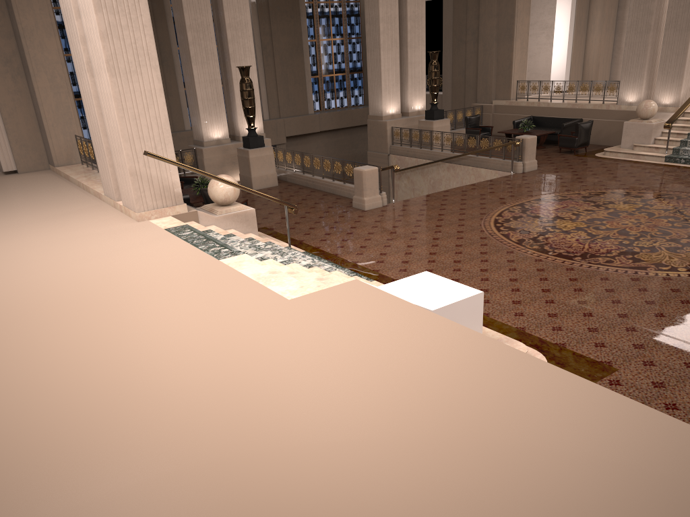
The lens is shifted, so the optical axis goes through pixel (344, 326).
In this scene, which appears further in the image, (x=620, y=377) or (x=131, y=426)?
(x=620, y=377)

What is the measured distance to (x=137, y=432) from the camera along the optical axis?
364 centimetres

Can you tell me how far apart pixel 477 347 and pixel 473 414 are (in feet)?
2.89

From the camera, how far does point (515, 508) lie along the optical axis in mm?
2852

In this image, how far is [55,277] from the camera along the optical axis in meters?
6.44

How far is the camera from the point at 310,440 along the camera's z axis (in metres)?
3.45

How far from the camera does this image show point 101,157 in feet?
30.0

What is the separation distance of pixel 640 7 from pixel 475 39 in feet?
19.7

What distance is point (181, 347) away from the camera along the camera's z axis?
15.3 feet

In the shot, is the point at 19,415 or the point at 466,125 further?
the point at 466,125

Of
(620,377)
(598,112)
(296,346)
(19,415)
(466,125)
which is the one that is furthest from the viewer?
(466,125)

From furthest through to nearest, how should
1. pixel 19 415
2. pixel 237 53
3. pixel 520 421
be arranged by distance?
pixel 237 53 > pixel 19 415 > pixel 520 421

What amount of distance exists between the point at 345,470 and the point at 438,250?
677 centimetres

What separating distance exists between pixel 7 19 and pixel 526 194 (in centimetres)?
1121

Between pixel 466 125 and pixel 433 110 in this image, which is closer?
pixel 433 110

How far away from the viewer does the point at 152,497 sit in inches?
121

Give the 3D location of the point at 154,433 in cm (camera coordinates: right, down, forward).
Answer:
(-116, 65, 362)

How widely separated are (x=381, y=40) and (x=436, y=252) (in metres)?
10.5

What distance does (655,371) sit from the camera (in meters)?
5.74

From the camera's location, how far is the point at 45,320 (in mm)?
5357

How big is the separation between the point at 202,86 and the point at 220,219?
7.18 m

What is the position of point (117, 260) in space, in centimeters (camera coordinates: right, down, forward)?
(-263, -77, 685)

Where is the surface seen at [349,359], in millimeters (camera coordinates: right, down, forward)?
(32, 242, 4313)
